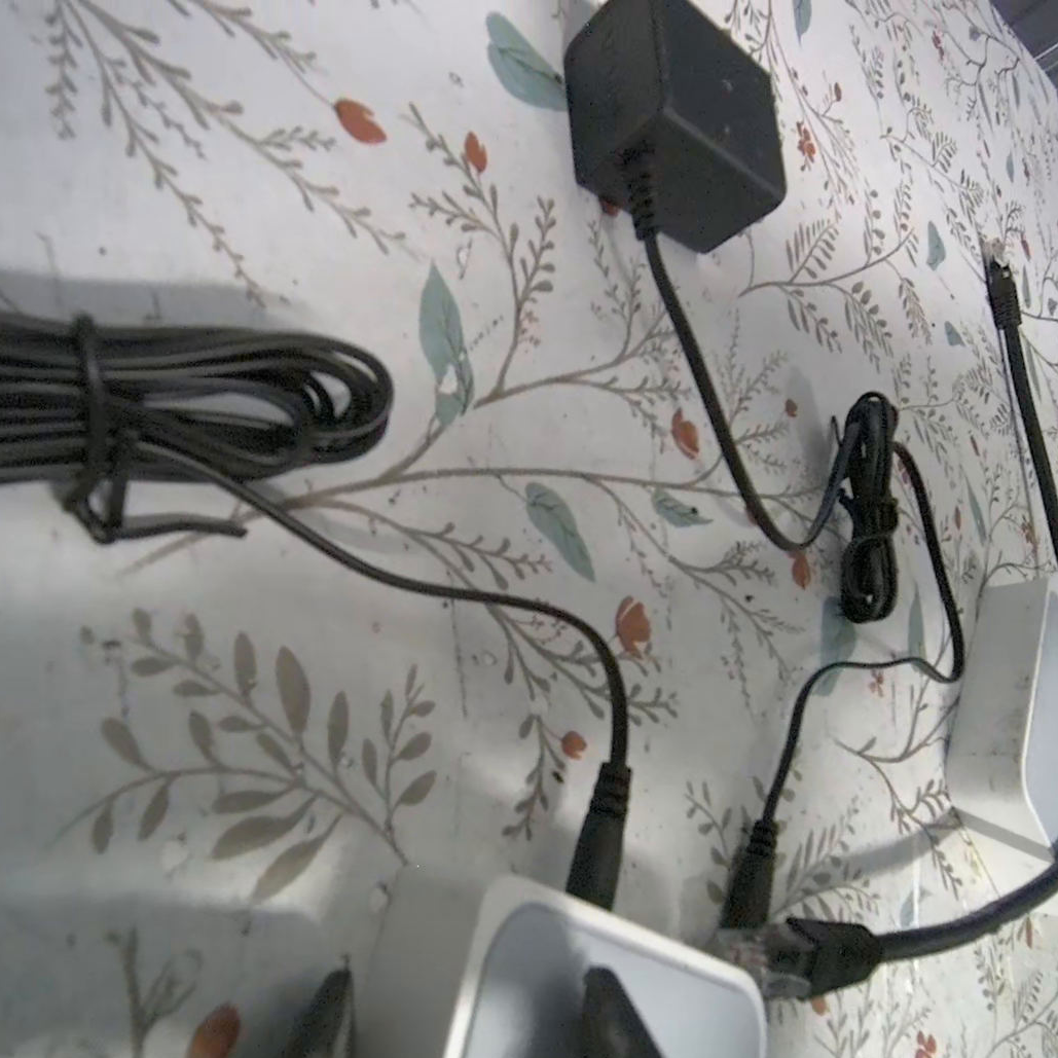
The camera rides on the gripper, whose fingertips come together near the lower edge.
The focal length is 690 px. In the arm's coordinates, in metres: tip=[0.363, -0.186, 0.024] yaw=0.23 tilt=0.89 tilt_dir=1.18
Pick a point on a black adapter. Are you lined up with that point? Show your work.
Black adapter: pixel (676, 135)
Spot straight below the gripper: (461, 1017)
Gap right in the image ≈ 0.050 m
Gap up in the image ≈ 0.157 m
Image right, in the arm's axes = (cos(yaw), sin(yaw)) = (cos(0.23), sin(0.23)) = (0.974, 0.228)
Image up, in the arm's axes = (-sin(yaw), cos(yaw)) = (-0.228, 0.974)
Move = gap right * image right + gap up * image up = 0.050 * (0.974, 0.228) + 0.157 * (-0.228, 0.974) = (0.013, 0.164) m
New position = tip + move = (0.363, -0.186) + (0.013, 0.164) = (0.376, -0.022) m
Length of the move = sqrt(0.013^2 + 0.164^2) = 0.165 m
Lined up (within 0.02 m)? 0.165 >= 0.02, so no
